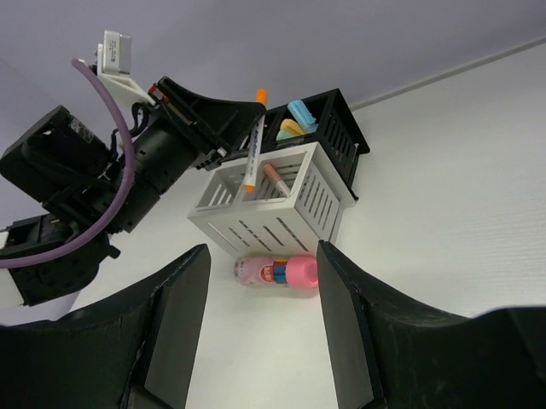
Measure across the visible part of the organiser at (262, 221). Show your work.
Real span: about 22.5 cm
Opposite edges: (196, 224), (348, 190)
Span in the image = sqrt((348 - 196)^2 + (224 - 190)^2) = 156 px
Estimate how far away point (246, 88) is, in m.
0.72
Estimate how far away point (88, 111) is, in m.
0.87
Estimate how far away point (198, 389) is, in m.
0.45
